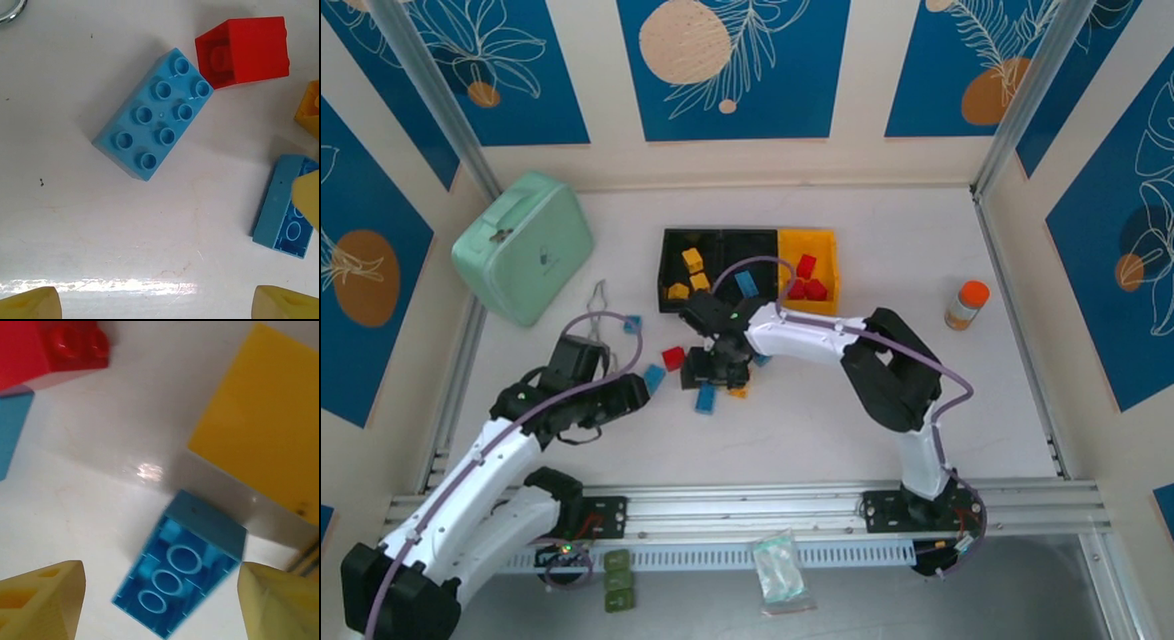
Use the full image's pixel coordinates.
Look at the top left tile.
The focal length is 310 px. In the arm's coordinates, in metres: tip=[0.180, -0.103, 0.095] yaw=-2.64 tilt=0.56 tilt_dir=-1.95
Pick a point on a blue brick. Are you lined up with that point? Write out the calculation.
Blue brick: pixel (152, 114)
Going straight down, the gripper lands at: (89, 237)
Gap right in the image ≈ 0.028 m
Gap up in the image ≈ 0.065 m
Image right, in the arm's axes = (cos(yaw), sin(yaw)) = (cos(-2.64), sin(-2.64)) = (-0.877, -0.481)
Image up, in the arm's axes = (-sin(yaw), cos(yaw)) = (0.481, -0.877)
Move = gap right * image right + gap up * image up = 0.028 * (-0.877, -0.481) + 0.065 * (0.481, -0.877) = (0.007, -0.070) m
New position = tip + move = (0.180, -0.103) + (0.007, -0.070) = (0.187, -0.173) m
Length of the move = sqrt(0.007^2 + (-0.070)^2) = 0.070 m
Lined up (within 0.02 m)? 0.070 >= 0.02, so no
